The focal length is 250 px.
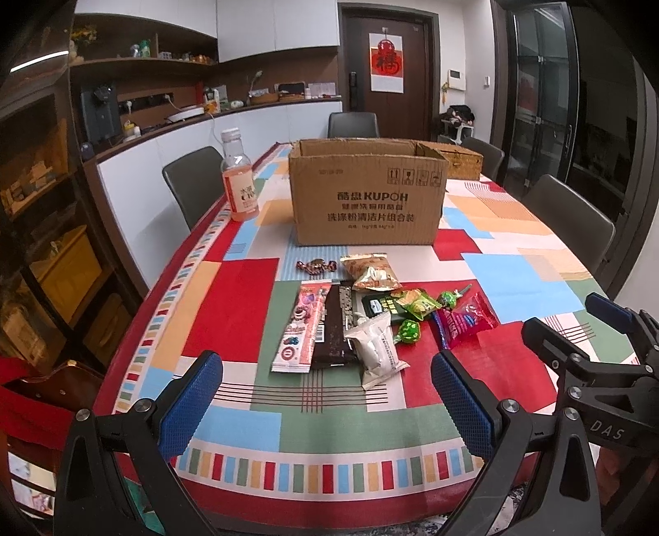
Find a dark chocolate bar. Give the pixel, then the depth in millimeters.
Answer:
[336, 332], 262 millimeters

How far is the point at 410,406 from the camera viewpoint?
8.20 inches

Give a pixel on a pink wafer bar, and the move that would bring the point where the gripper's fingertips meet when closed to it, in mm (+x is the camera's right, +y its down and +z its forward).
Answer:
[303,330], offset (-24, 16, 125)

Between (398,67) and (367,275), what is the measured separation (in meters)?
2.666

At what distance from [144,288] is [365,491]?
116.3 centimetres

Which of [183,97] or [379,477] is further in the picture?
[183,97]

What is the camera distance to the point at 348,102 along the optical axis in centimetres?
201.4

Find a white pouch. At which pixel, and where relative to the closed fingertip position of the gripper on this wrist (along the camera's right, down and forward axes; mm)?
(377, 349), offset (47, 28, 93)

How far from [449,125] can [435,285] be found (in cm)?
235.4

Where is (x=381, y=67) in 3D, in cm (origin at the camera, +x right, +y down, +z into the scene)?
(53.6, -209.7, 180.3)

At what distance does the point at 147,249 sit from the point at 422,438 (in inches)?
45.74

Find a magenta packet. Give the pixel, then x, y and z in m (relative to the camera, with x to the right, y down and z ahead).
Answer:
[461,320], at (0.148, 0.043, 0.248)

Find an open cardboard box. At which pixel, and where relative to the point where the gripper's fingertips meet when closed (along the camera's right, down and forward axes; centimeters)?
(367, 198), offset (5.9, -15.3, 22.0)

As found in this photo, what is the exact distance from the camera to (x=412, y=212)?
0.361 metres

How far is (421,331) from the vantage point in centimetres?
27.4

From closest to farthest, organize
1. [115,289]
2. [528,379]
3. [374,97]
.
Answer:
[528,379] < [115,289] < [374,97]

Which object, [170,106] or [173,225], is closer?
[173,225]

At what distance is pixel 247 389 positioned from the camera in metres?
0.229

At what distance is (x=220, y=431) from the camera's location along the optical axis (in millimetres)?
194

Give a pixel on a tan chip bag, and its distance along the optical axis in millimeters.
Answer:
[371,274], 303 millimeters

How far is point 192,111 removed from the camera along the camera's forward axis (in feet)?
3.689

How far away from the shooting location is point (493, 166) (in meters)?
0.749

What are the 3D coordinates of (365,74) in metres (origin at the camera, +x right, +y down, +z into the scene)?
(0.380, -2.025, 1.863)
